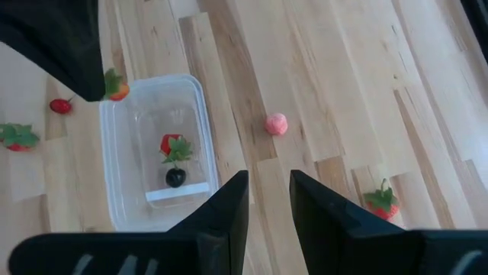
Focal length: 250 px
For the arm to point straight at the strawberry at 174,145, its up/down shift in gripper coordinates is 0.06m down.
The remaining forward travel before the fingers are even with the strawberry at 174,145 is 0.18m.
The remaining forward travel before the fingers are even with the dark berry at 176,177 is 0.18m.
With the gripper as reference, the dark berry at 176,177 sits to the left.
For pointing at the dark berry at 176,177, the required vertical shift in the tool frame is down.
